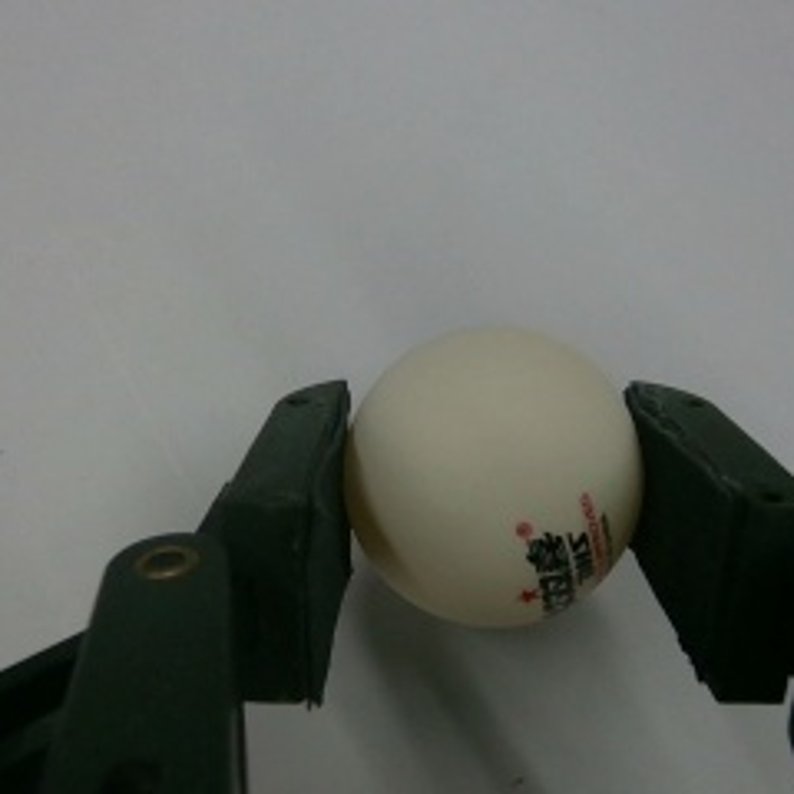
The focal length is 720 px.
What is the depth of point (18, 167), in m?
0.141
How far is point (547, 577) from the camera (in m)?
0.067
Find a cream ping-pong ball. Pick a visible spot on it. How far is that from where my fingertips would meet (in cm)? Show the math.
Where the fingertips would meet: pixel (485, 438), depth ≈ 11.2 cm
Cream ping-pong ball: pixel (494, 471), depth ≈ 6.8 cm
Ahead = object depth − fingertip depth = 6.8 − 11.2 = -4.4 cm
Right of the fingertips ≈ -0.3 cm
Down from the fingertips ≈ 0.1 cm
Total distance = √(ahead² + right² + down²) = √((-4.4)² + (-0.3)² + 0.1²) = 4.4 cm
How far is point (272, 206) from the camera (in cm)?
14.4
